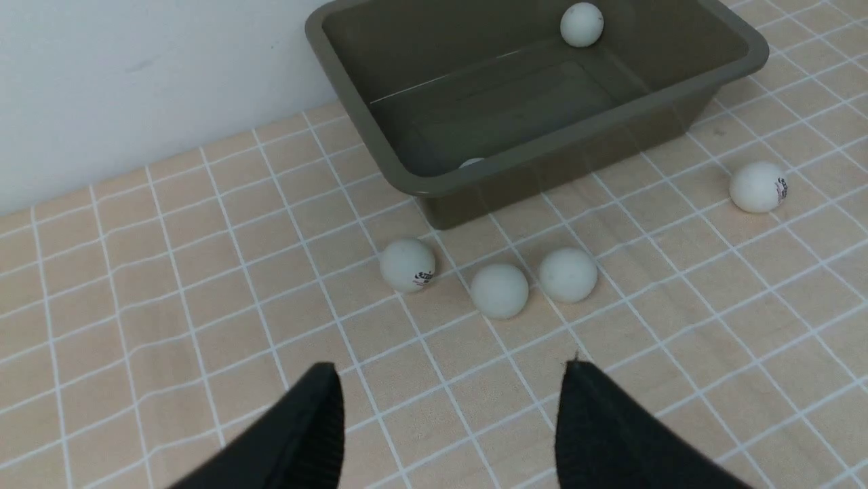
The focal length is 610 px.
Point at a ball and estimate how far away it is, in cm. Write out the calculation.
Location: (498, 286)
Edge pixels: (470, 291), (528, 291)
Size in the image = 528 − 470 = 58 px
Actual size ≈ 3.9 cm
Distance from the camera = focal length × actual size ÷ size in the image = 610 × 3.9 ÷ 58 = 41.0 cm
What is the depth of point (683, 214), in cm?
48.3
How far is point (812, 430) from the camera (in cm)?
38.3
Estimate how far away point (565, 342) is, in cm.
42.4
